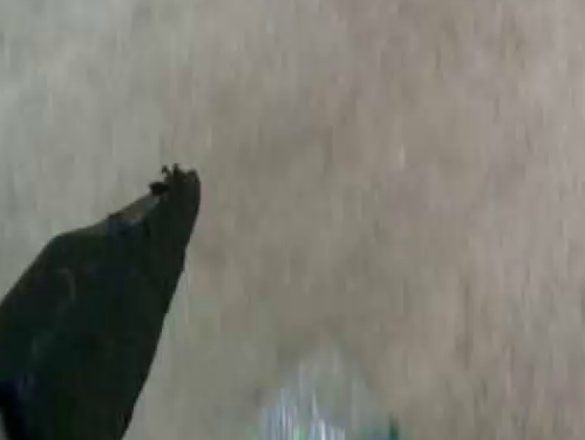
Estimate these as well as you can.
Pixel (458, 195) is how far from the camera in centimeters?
27.4 cm
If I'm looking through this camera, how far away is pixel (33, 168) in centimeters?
28.4 cm
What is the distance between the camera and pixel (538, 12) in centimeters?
29.7 cm
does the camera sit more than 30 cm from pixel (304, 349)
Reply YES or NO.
NO
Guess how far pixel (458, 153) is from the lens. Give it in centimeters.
27.9 cm
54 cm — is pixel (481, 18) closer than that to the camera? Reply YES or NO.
YES
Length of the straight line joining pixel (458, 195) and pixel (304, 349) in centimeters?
9.4 cm
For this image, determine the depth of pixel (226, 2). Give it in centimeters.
30.3 cm
